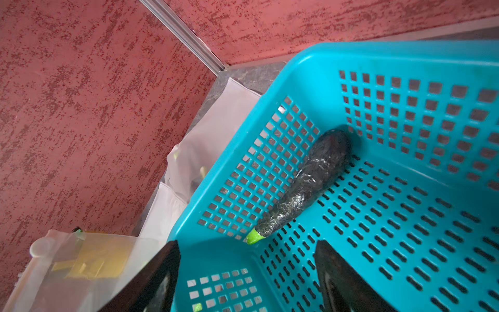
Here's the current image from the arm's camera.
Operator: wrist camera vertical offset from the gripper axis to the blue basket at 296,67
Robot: 8.1 centimetres up
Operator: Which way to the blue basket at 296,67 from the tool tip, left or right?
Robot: Right
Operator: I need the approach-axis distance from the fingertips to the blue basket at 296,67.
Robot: 13.1 centimetres
